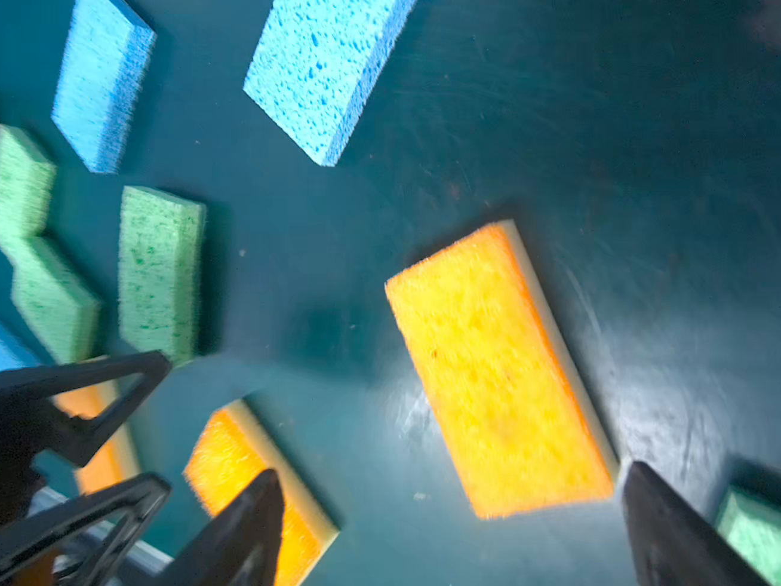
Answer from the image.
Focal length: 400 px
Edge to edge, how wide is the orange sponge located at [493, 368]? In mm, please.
72 mm
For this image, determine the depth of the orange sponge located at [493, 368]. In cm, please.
18.5 cm
